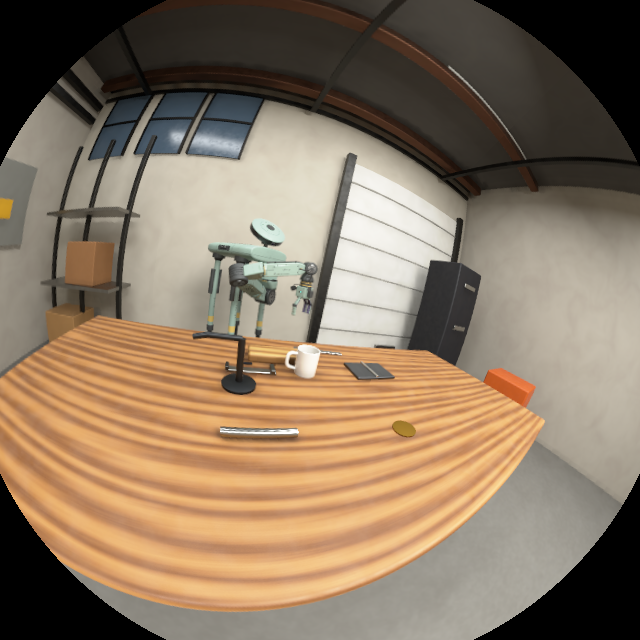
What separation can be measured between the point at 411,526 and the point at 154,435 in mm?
488

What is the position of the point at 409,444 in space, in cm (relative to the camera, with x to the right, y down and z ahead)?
(22.0, 30.6, 43.2)

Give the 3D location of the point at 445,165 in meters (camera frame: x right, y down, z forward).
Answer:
(1.794, -2.209, 2.121)

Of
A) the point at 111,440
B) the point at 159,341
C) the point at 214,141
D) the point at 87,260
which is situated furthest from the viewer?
the point at 214,141

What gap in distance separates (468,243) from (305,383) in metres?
3.721

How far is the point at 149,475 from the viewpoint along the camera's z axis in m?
0.199

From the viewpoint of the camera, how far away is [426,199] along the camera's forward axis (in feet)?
8.293

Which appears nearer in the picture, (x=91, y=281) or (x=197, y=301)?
(x=91, y=281)

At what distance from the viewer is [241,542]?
0.520ft

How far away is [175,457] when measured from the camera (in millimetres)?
259

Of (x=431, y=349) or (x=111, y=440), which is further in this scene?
(x=431, y=349)

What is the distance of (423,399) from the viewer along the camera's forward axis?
67.2cm

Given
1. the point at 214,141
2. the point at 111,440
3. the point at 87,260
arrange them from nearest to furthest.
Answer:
the point at 111,440 < the point at 87,260 < the point at 214,141

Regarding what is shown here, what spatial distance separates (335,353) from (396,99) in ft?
8.936

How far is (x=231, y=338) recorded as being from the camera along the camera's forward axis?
1.651ft

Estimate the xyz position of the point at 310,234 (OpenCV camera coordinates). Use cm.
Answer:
(-10.3, -92.3, 218.4)

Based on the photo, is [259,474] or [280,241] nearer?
[259,474]

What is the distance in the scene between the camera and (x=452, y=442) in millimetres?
440

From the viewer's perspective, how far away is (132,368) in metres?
0.436

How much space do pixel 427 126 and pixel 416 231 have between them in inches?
58.96

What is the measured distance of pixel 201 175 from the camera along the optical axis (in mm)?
1612

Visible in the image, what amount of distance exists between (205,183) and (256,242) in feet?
2.882

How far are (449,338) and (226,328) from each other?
8.262 ft
